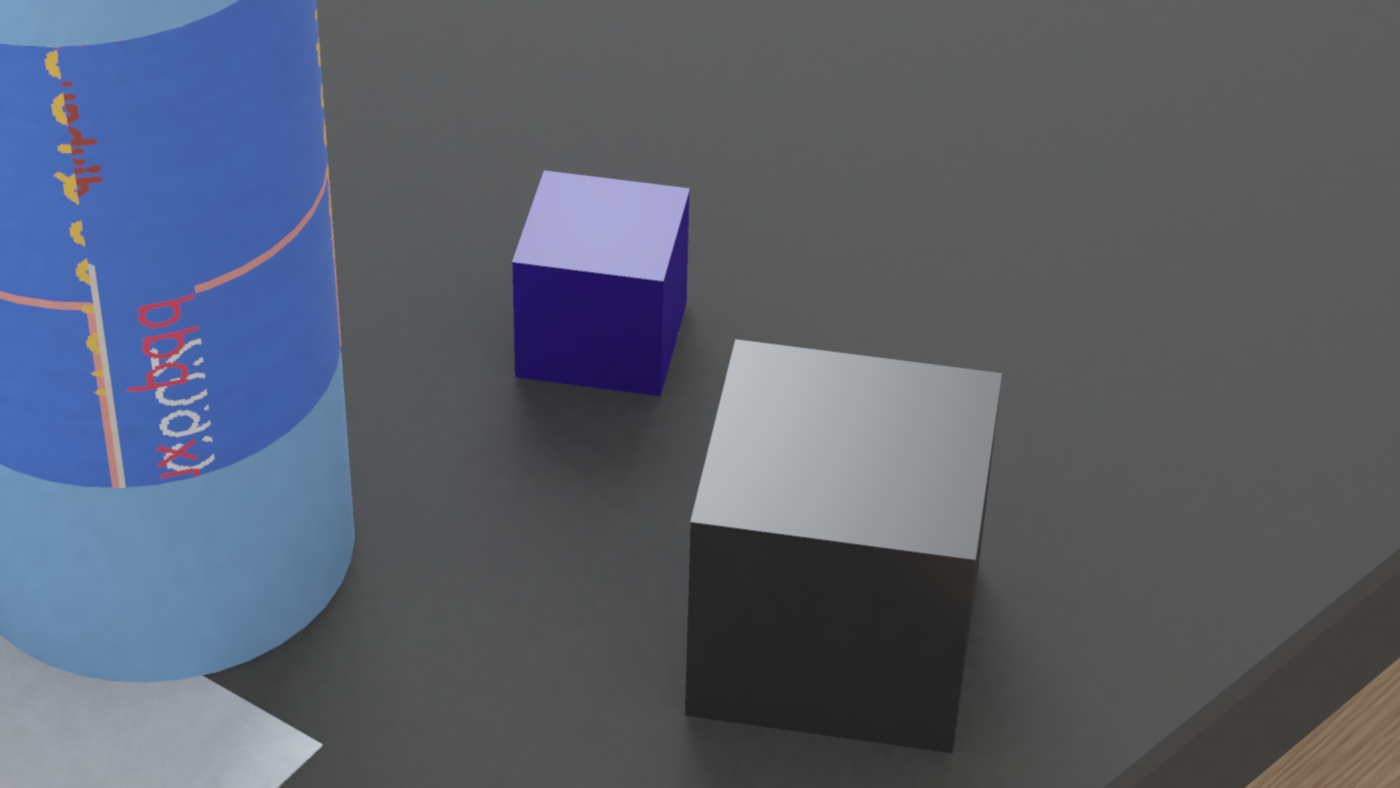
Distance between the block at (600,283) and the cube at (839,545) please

8.6 centimetres

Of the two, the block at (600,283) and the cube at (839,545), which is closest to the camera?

the cube

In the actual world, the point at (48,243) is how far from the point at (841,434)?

11.6 centimetres

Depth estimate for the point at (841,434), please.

43.4 centimetres

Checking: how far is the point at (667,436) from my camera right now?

49.2 centimetres

